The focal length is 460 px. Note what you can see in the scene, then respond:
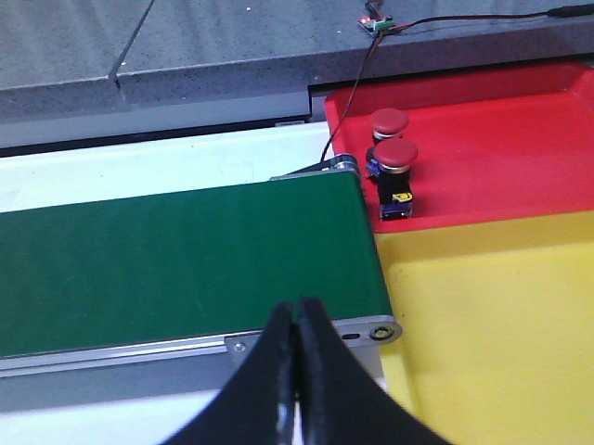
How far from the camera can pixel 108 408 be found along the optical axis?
0.342 meters

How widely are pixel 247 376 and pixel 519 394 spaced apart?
0.989 feet

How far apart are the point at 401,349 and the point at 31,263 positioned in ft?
0.944

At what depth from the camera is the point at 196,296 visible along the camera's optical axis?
0.320 m

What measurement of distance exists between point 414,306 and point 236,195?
0.573 feet

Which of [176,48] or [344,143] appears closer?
[344,143]

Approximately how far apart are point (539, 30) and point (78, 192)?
0.554 meters

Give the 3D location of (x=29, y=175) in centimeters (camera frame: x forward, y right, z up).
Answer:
(57.0, -32.7, 4.5)

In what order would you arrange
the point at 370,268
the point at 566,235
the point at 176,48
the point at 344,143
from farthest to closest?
the point at 176,48
the point at 344,143
the point at 566,235
the point at 370,268

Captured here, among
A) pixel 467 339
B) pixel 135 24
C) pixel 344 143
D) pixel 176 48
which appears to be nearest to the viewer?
pixel 467 339

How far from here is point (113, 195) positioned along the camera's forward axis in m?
0.525

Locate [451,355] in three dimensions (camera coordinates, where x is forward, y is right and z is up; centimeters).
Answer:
(33.9, 11.6, -10.6)

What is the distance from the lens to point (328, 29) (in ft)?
1.859

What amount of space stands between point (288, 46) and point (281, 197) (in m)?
0.240

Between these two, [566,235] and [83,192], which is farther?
[83,192]

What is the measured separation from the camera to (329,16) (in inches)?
23.49

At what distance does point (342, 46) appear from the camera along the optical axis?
20.76 inches

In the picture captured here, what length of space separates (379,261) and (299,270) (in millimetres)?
58

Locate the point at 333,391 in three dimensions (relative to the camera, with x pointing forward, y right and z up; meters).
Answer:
(0.073, 0.006, -0.029)

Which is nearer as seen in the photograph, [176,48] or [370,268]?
[370,268]

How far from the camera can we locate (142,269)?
1.123 feet

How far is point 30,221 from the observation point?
39.5 cm

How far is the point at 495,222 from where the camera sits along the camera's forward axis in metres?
0.389
